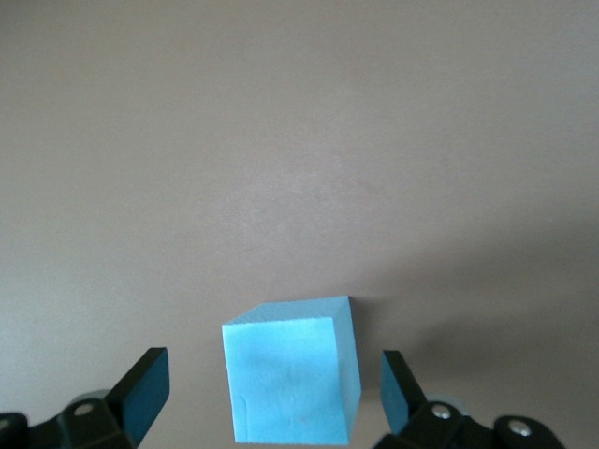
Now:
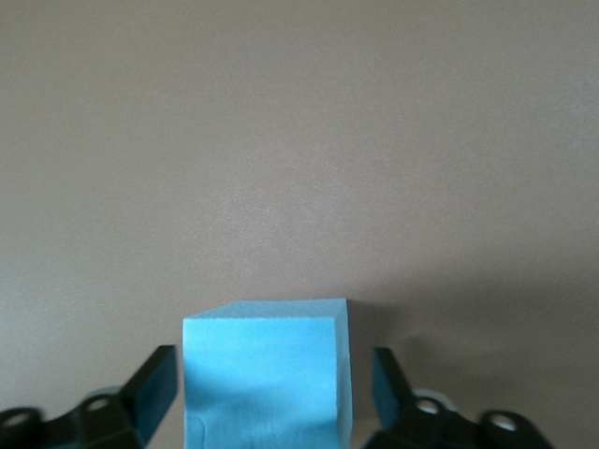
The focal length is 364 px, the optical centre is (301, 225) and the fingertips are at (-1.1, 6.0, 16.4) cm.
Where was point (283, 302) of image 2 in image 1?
[297, 302]
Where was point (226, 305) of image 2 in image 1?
[252, 308]
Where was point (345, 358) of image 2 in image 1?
[349, 346]
